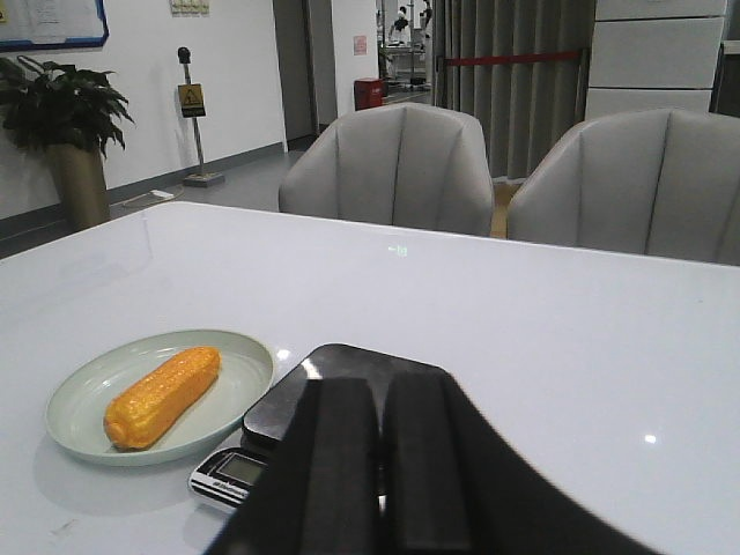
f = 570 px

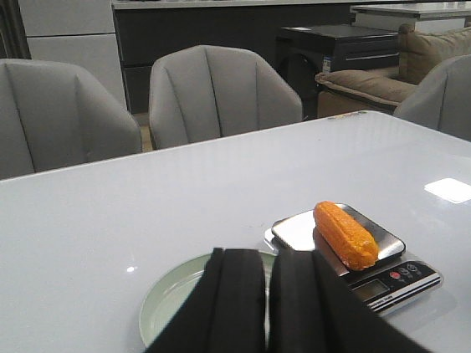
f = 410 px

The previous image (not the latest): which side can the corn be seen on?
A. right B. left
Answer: B
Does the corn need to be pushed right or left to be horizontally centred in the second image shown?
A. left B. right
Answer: A
